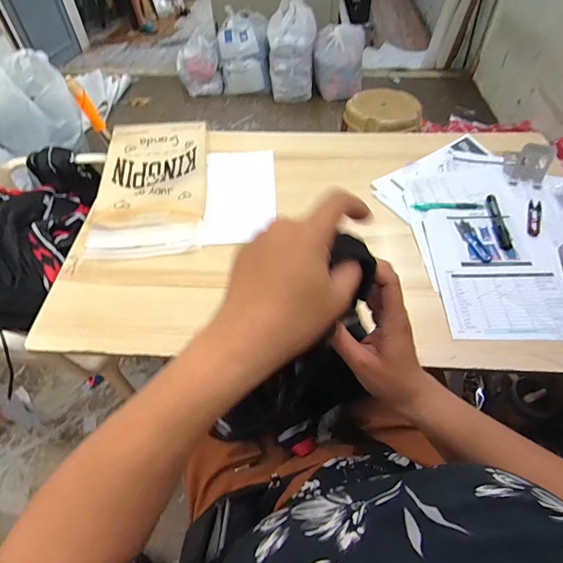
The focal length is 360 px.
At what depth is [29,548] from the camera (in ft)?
0.74

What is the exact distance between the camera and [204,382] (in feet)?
0.70

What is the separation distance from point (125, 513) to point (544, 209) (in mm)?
816

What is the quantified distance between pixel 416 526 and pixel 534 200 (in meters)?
0.71

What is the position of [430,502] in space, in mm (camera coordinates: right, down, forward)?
(101, 150, 247)

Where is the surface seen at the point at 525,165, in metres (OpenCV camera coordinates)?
(0.513, -0.244, 0.766)

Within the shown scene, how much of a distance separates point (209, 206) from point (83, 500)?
584 mm

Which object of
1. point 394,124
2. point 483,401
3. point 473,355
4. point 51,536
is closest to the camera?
point 51,536

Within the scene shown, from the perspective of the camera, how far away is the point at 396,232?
2.300ft

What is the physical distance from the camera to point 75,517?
0.22 metres

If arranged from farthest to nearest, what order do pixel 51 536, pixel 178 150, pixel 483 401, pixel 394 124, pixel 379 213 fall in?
pixel 394 124
pixel 483 401
pixel 178 150
pixel 379 213
pixel 51 536

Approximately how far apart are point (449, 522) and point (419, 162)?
725 millimetres

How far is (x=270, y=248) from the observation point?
0.22 metres

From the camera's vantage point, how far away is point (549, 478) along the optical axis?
1.060 ft

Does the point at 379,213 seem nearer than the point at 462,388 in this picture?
Yes

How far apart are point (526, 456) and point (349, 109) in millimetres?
1551

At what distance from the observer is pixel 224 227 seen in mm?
707

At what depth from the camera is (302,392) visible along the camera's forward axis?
1.635 ft

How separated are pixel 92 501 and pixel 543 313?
0.64 meters

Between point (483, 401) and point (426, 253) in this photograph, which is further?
point (483, 401)

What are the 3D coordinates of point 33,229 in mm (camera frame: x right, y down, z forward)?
(-552, -116, 811)

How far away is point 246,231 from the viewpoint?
0.71 m

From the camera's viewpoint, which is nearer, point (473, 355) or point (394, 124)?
point (473, 355)
